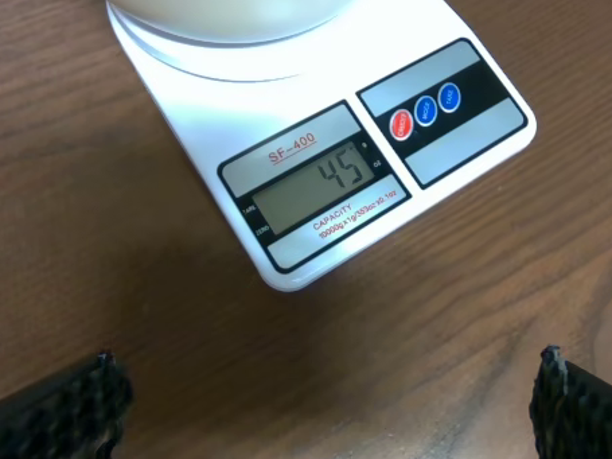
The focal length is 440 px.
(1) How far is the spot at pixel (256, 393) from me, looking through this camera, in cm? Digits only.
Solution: 17.8
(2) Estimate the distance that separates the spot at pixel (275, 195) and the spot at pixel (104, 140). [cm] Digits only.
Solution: 9.5
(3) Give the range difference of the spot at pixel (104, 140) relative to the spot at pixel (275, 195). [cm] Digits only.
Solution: 3.1
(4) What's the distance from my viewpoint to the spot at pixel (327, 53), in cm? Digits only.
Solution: 20.1
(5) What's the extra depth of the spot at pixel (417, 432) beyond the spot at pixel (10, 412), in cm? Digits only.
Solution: 10.2
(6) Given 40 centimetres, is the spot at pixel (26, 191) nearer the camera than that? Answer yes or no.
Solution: Yes
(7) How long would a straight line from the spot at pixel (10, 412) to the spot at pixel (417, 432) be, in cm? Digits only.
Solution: 14.6
